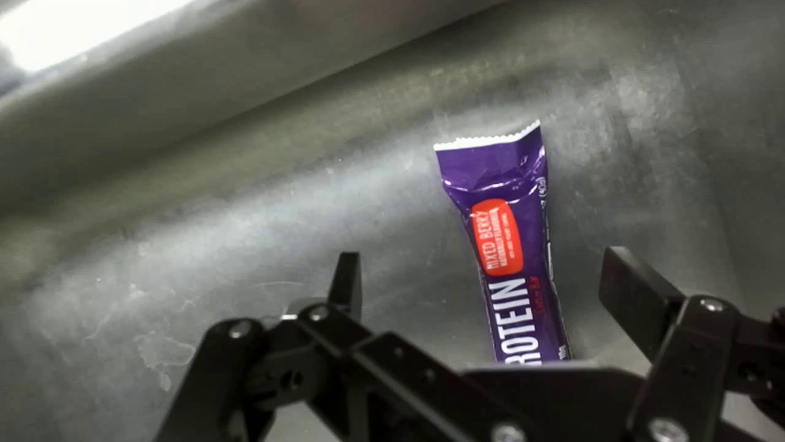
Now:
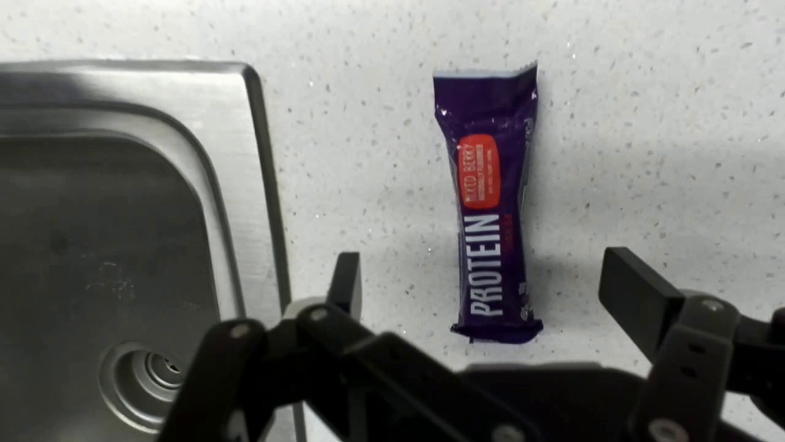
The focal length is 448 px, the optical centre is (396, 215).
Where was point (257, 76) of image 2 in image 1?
out of view
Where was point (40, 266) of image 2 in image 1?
hidden
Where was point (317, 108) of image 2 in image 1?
out of view
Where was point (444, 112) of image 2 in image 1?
moved
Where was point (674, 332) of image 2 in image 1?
on the gripper
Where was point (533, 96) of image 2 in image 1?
moved
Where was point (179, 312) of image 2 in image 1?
hidden
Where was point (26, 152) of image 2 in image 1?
[191, 192]
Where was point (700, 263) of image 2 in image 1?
out of view
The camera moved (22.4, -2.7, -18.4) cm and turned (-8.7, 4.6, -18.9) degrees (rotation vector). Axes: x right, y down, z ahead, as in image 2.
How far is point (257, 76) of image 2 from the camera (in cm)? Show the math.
Same point in image 1: out of view, so can't triangulate
Depth by eye ≈ 23.3 cm
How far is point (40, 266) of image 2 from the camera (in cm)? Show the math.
Same point in image 1: hidden, so can't triangulate
Depth by eye ≈ 44.7 cm
